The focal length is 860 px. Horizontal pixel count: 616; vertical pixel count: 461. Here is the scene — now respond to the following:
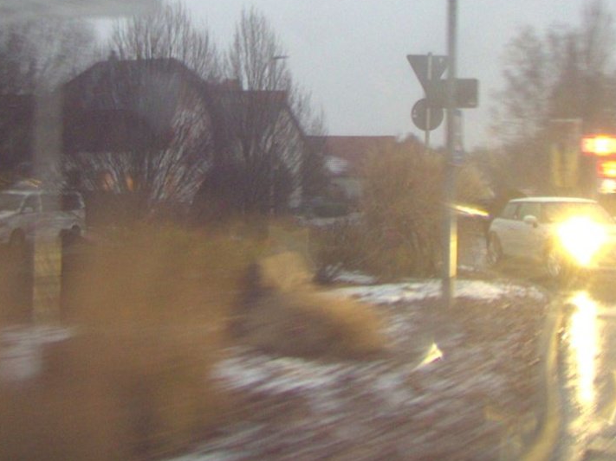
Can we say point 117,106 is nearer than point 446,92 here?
No

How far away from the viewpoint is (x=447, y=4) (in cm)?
1007

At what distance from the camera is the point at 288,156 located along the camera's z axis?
2743 centimetres

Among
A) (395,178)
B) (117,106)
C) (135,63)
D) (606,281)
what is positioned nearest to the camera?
(395,178)

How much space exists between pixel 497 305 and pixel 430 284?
1.66m

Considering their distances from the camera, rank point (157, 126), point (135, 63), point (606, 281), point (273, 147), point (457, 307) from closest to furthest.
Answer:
point (457, 307), point (606, 281), point (135, 63), point (157, 126), point (273, 147)

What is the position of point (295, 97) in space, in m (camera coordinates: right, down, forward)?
(-0.45, -4.12, 27.58)

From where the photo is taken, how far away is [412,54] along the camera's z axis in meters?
16.2

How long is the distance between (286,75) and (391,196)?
509 inches

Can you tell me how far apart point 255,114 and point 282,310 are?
18.7m

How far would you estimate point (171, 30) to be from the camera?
21.9 meters

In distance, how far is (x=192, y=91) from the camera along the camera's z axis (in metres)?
21.5

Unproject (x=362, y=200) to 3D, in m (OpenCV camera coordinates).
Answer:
(0.88, -0.50, 14.64)

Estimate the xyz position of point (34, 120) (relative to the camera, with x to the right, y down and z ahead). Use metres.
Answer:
(-4.00, -1.54, 12.14)

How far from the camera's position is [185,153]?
2199 centimetres

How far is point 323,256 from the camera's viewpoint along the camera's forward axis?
1246cm

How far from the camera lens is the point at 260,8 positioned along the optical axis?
26.7 metres

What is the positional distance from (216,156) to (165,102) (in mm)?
1940

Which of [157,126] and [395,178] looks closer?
[395,178]

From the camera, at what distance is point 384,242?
14.4m

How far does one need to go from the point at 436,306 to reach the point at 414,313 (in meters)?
0.75

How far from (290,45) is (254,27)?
4.25ft

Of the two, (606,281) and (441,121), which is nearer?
(441,121)
